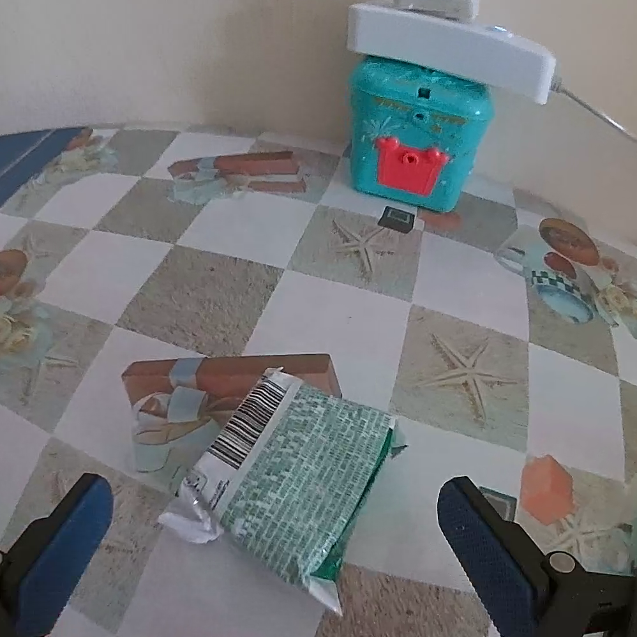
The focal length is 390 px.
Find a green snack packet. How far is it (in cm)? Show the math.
Position in the image: (291, 480)
Edges: (207, 449), (358, 511)
Size in pixels = √((358 - 207)² + (511 - 449)²) = 163 px
True size ≈ 5.1 cm
Distance = focal length · true size / size in pixels = 390 · 5.1 / 163 = 12.2 cm
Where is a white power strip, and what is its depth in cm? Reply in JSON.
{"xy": [450, 46], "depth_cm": 13.7}
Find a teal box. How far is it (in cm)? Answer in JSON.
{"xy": [419, 136], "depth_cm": 17.9}
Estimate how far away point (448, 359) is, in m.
0.167
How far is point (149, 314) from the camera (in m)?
0.187
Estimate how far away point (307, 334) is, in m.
0.177
